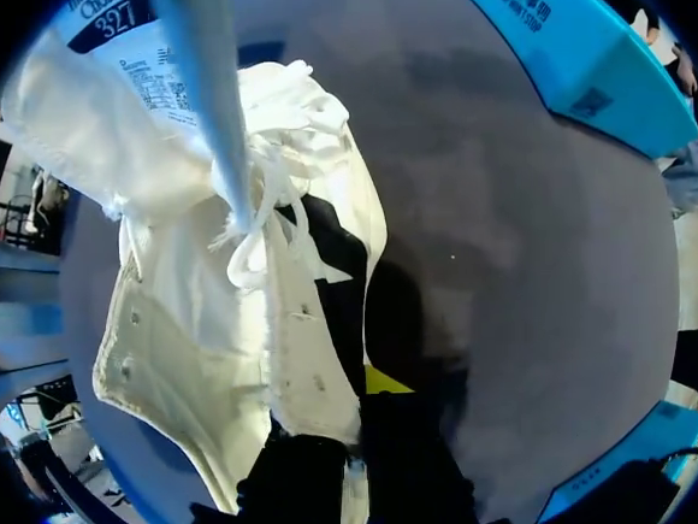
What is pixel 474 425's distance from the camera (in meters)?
0.14

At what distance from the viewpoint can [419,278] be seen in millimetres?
154

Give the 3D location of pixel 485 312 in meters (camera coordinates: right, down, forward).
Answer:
(0.091, 0.033, 0.149)

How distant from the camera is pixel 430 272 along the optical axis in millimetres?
154

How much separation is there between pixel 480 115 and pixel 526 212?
0.09 metres

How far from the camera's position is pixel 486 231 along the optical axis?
153 millimetres

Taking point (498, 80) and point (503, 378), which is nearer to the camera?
point (503, 378)

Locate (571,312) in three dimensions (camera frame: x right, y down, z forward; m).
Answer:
(0.178, 0.038, 0.142)

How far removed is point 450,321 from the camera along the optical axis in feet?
0.49

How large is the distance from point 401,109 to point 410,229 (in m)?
0.10

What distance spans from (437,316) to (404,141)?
0.12 meters

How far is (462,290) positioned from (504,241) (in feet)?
0.16

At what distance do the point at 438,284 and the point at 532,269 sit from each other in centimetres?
7.7

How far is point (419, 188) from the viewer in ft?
0.52

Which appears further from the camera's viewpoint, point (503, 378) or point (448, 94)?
point (448, 94)

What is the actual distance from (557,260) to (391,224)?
0.14 metres

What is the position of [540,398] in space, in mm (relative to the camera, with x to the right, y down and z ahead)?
(153, 107, 137)

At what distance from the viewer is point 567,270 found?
0.478 ft

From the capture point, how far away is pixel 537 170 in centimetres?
15.5

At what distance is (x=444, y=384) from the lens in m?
0.15

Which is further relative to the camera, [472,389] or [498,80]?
[498,80]
